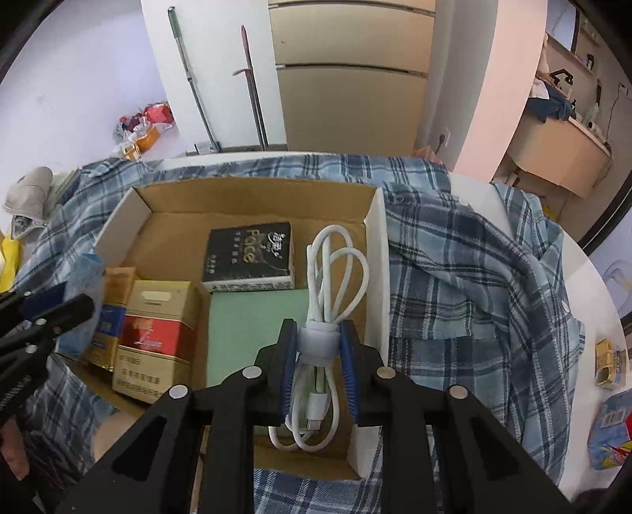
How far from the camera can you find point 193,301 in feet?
0.502

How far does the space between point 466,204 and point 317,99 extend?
0.751 m

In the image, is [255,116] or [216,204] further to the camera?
[255,116]

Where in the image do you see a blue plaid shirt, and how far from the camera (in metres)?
(466, 269), 0.163 metres

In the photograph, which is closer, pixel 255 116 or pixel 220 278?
pixel 220 278

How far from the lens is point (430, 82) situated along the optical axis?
0.943 metres

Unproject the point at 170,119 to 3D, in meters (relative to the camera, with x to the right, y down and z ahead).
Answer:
(-1.631, -1.625, 2.024)

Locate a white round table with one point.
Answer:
[593, 285]

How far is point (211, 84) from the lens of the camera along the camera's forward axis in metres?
1.070

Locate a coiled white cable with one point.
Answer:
[328,277]

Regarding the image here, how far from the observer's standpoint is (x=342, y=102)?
2.376 feet

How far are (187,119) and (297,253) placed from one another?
1.713 m

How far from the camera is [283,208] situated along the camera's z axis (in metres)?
0.195

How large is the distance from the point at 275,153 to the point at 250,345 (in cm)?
22.7

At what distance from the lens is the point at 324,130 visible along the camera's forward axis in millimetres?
842

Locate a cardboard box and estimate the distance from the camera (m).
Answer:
[253,194], 0.188 m

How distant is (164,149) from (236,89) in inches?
43.28

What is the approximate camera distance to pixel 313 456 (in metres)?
0.108

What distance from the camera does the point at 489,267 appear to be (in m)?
0.150

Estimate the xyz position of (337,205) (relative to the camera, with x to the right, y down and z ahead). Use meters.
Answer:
(0.017, -0.046, 0.186)

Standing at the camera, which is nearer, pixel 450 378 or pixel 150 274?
pixel 450 378
